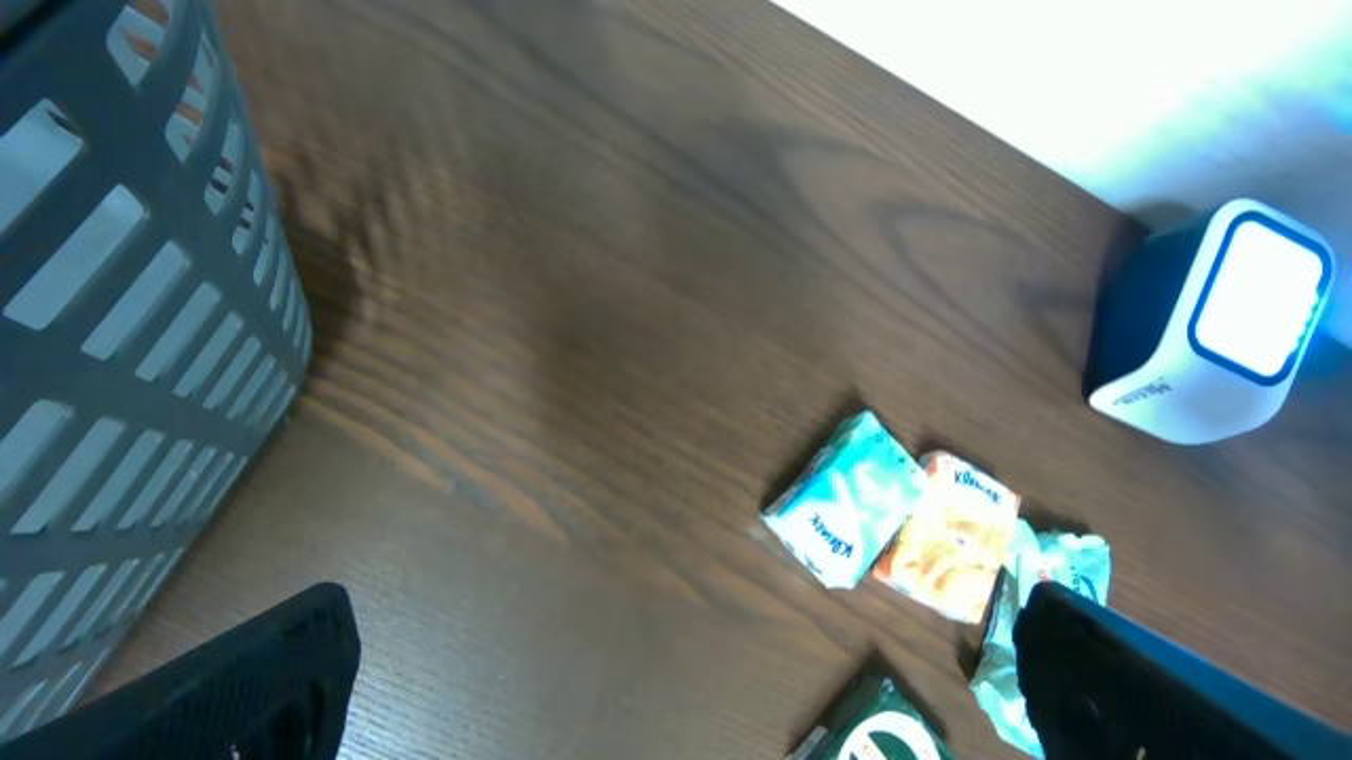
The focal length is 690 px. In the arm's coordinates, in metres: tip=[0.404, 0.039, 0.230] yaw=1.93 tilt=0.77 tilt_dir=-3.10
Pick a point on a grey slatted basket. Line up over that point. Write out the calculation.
Grey slatted basket: at (157, 315)
Spot straight below the gripper: (529, 584)
Error right in the picture ≈ -0.103 m
Error up in the picture ≈ 0.064 m
Picture right, in the arm's axes = (cos(yaw), sin(yaw)) = (cos(1.93), sin(1.93)) = (-0.352, 0.936)
Picture up, in the arm's axes = (-sin(yaw), cos(yaw)) = (-0.936, -0.352)
Move = error right × picture right + error up × picture up = -0.103 × (-0.352, 0.936) + 0.064 × (-0.936, -0.352) = (-0.024, -0.119) m
Target = tip + move = (0.404, 0.039) + (-0.024, -0.119) = (0.380, -0.080) m
Distance to move = √((-0.024)² + (-0.119)²) = 0.121 m
Already lined up (within 0.02 m)? 0.121 ≥ 0.02, so no
